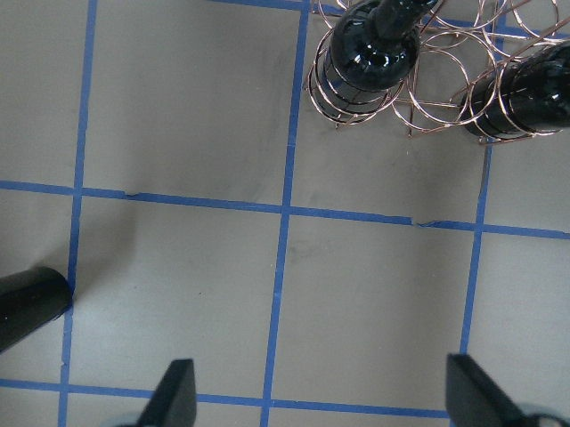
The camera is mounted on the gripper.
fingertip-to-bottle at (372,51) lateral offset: right: 5 centimeters
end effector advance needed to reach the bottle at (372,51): 17 centimeters
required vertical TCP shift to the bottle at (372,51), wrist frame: up: 17 centimeters
